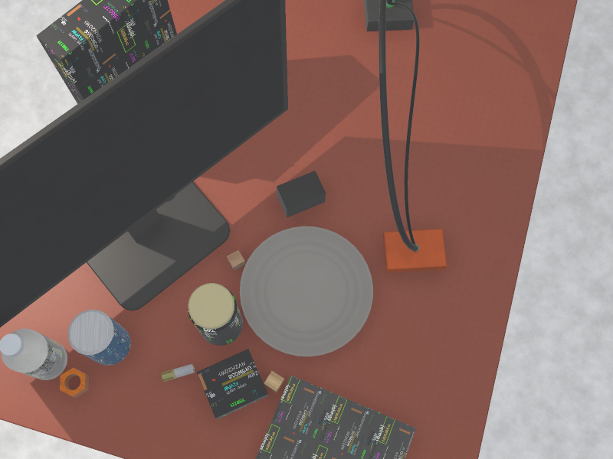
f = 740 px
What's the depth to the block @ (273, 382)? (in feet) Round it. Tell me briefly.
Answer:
The block @ (273, 382) appears at a camera distance of 4 ft.
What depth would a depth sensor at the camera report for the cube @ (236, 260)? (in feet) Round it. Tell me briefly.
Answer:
The range from the camera to the cube @ (236, 260) is 4 ft.
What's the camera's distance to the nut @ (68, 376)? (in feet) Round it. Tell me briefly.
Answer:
The depth of the nut @ (68, 376) is 4 ft.
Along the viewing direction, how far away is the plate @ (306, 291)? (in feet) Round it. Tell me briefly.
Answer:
From the viewpoint of this photo, the plate @ (306, 291) is 4 ft away.
